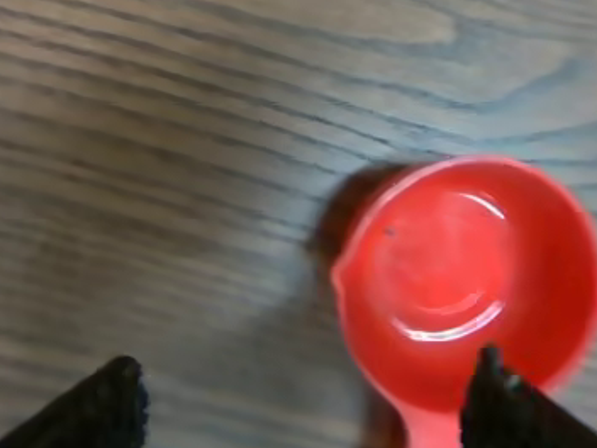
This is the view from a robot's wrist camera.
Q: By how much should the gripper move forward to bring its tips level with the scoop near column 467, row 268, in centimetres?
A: 5.6 centimetres.
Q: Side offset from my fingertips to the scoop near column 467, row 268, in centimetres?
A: Right by 4.2 centimetres.
